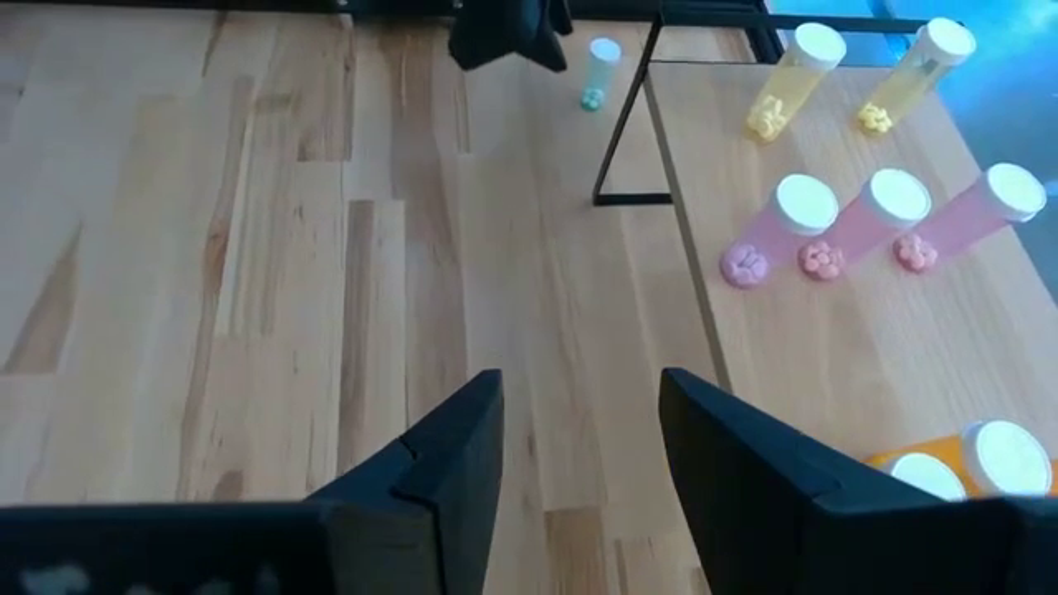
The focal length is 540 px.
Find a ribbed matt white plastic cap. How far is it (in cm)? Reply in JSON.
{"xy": [817, 43], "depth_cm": 26.1}
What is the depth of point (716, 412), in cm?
8.3
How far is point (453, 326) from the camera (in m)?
0.395
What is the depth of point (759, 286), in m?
0.268
